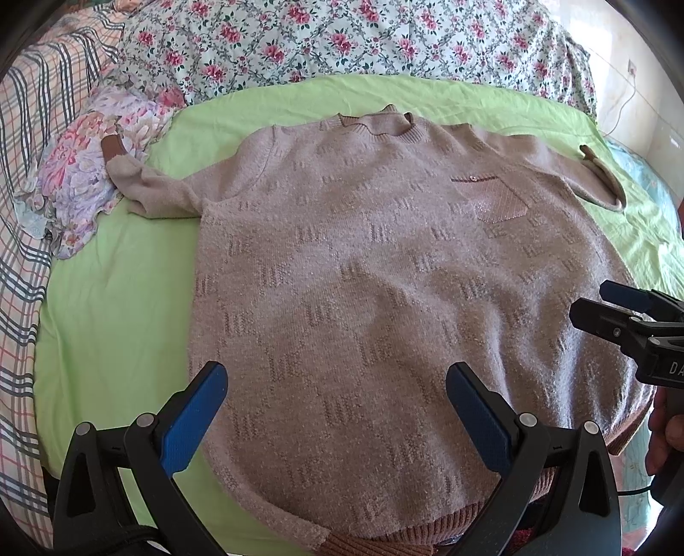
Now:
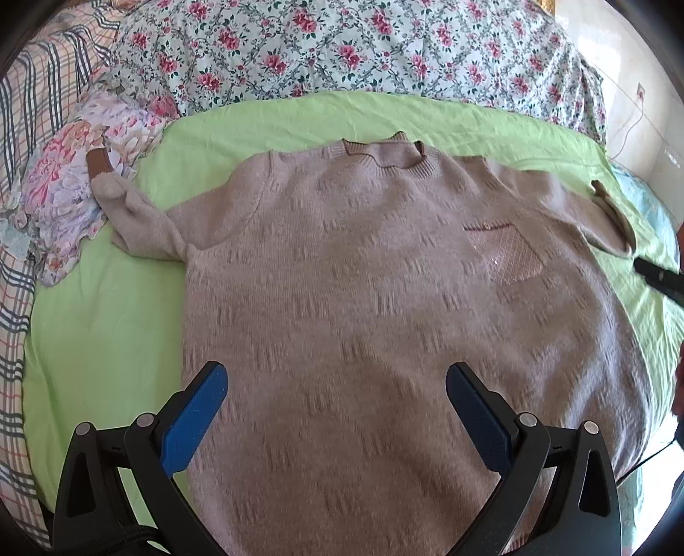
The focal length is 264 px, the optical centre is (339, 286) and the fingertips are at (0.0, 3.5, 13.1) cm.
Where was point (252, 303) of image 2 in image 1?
[259, 234]
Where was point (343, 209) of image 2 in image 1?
[340, 167]
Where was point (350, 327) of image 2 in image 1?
[347, 250]
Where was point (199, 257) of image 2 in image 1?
[213, 206]
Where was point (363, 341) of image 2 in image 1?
[359, 262]
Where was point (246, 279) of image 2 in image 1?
[254, 219]
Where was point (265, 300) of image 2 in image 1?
[271, 230]
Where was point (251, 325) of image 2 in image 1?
[258, 251]
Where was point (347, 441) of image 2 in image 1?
[346, 348]
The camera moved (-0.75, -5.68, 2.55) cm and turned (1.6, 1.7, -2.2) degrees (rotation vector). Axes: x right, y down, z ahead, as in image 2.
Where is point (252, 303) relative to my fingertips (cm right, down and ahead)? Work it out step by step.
Match in image 1: (259, 234)
Lens distortion: small
Corrected for the turn = (259, 234) rotated by (-1.6, -1.7, 2.2) degrees = (253, 238)
Disparity in y = 238 - 303 = -65 px
Pixels from centre = 238 - 286 = -48 px
Depth = (focal length * move down - pixels from centre * move ahead) / disparity = (264 * (-5.68) - (-48) * 2.55) / (-65) = (-1499.52 - (-122.4)) / (-65) = -1377.12 / (-65) = 21.2 cm
Right of the camera ~ -7.3 cm
Down from the camera ~ 1.4 cm
Offset = (right, down, depth) - fingertips = (-7.3, 1.4, 21.2) - (0.0, 3.5, 13.1) = (-7.3, -2.1, 8.1) cm
Between the fingers? no
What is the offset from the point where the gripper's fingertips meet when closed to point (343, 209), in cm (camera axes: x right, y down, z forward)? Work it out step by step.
Match in image 1: (340, 167)
Lens distortion: too large to triangulate
Depth by eye ~ 29.1 cm
Right of the camera ~ 0.5 cm
Down from the camera ~ -8.7 cm
Offset = (right, down, depth) - fingertips = (0.5, -8.7, 29.1) - (0.0, 3.5, 13.1) = (0.5, -12.2, 16.0) cm
Between the fingers? no
